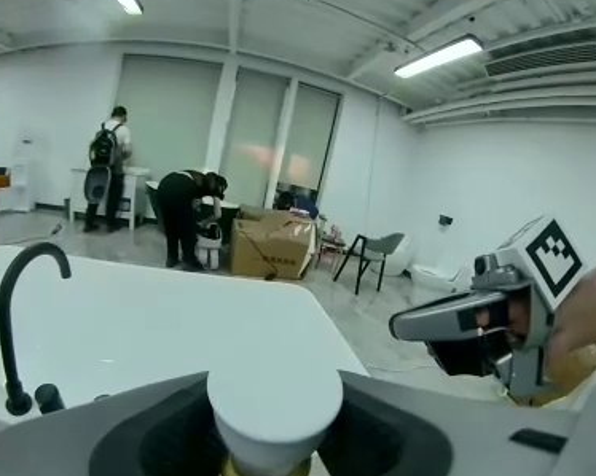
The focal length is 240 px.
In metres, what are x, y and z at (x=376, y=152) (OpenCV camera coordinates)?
(1.330, -1.438, 3.921)

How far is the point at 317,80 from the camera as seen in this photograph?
3.451 m

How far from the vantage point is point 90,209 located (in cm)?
234.2

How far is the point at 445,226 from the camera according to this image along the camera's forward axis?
3.356 meters

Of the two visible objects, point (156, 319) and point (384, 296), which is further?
point (384, 296)

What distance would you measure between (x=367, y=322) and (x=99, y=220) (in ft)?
11.624

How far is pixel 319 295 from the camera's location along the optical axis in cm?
239.7

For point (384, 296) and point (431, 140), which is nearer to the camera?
point (384, 296)

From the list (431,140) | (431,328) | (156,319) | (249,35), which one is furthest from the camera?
(431,140)

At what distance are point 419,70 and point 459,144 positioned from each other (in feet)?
4.546

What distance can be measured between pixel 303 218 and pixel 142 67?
11.036 feet

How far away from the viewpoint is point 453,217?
3.245m

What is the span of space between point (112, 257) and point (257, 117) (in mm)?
2840

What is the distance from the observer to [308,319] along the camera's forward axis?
82.2 cm

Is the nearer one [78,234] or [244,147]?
[78,234]

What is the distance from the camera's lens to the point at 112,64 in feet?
8.314

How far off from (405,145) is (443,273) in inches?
91.23

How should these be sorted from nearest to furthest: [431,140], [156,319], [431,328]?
[431,328] → [156,319] → [431,140]

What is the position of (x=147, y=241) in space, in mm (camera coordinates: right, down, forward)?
(-1821, 19, 2581)

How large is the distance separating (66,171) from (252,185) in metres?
2.977

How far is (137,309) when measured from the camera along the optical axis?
59.6 centimetres

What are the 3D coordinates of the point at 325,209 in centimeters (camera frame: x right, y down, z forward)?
(46.2, -47.3, 398.2)

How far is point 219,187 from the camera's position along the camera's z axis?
214.9 centimetres
